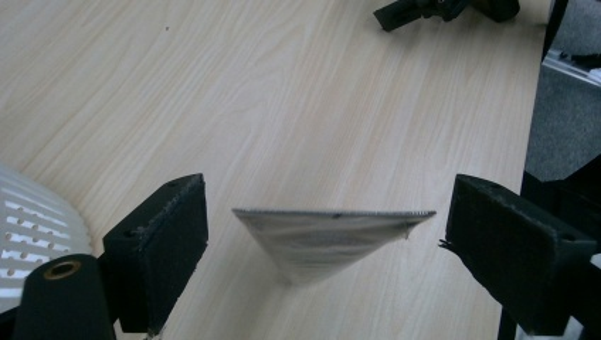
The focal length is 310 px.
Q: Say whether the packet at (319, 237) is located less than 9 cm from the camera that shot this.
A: No.
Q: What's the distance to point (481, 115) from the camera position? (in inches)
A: 11.3 in.
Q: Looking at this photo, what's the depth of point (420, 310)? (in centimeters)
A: 22.0 cm.
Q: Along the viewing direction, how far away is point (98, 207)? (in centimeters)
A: 22.9 cm.
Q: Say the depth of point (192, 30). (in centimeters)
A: 29.6 cm.
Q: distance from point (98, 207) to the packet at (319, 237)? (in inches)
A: 7.8 in.
